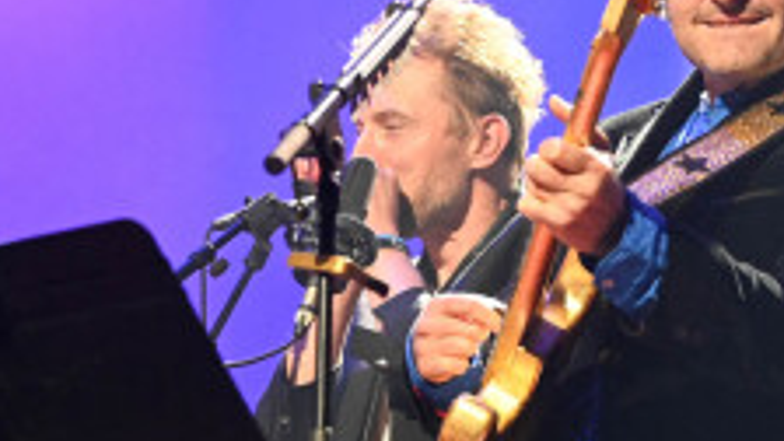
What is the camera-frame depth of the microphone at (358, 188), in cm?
493.8
